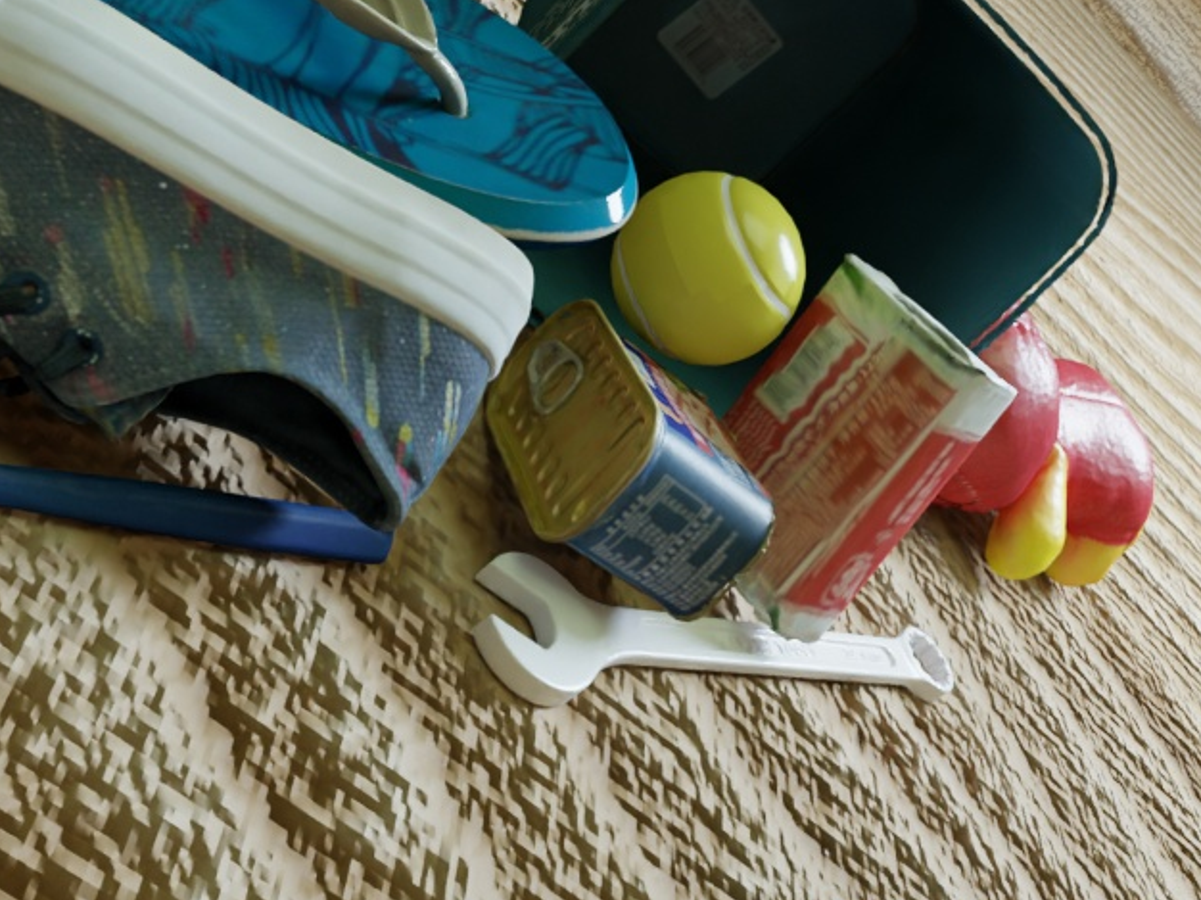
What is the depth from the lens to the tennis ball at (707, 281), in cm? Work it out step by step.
Opposite edges: (609, 269), (805, 269)
Real span parallel to the image plane: about 6.6 cm
Span in the image = 805 - 609 = 196 px
Focal length: about 1760 px
Depth = focal length * real span / span in the image = 1760 * 6.6 / 196 = 59.3 cm
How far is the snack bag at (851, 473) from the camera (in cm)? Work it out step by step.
Opposite edges: (947, 328), (738, 593)
Real span parallel to the image plane: about 11.6 cm
Span in the image = sqrt((947 - 738)^2 + (593 - 328)^2) = 337 px
Depth = focal length * real span / span in the image = 1760 * 11.6 / 337 = 60.6 cm
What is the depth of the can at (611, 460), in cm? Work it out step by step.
Opposite edges: (505, 364), (738, 576)
Real span parallel to the image plane: about 9.9 cm
Span in the image = sqrt((738 - 505)^2 + (576 - 364)^2) = 315 px
Depth = focal length * real span / span in the image = 1760 * 9.9 / 315 = 55.3 cm
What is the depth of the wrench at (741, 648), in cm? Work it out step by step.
Opposite edges: (478, 584), (953, 678)
Real span parallel to the image plane: about 16.4 cm
Span in the image = sqrt((953 - 478)^2 + (678 - 584)^2) = 484 px
Depth = focal length * real span / span in the image = 1760 * 16.4 / 484 = 59.6 cm
